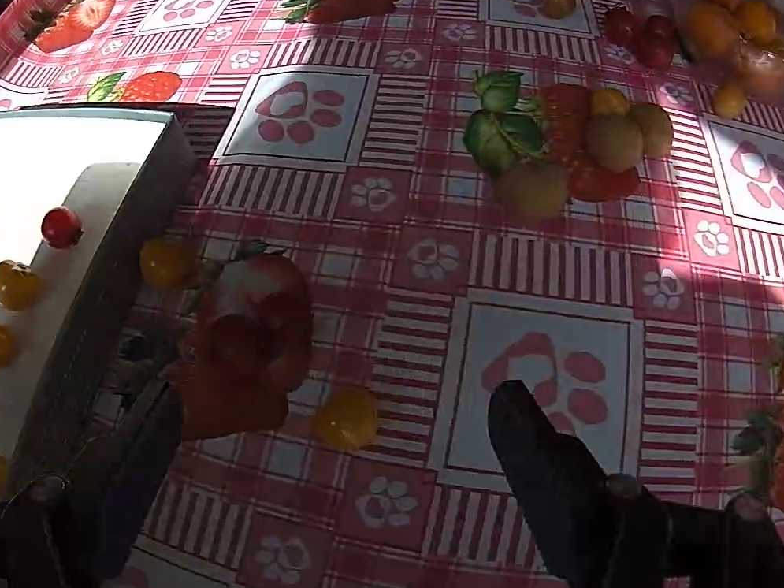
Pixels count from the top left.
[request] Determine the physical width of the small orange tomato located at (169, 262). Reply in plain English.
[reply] To fit around the small orange tomato located at (169, 262), the fingers should spread 2.3 centimetres.
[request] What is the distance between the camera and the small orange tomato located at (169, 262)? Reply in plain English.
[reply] The range from the camera to the small orange tomato located at (169, 262) is 19.0 centimetres.
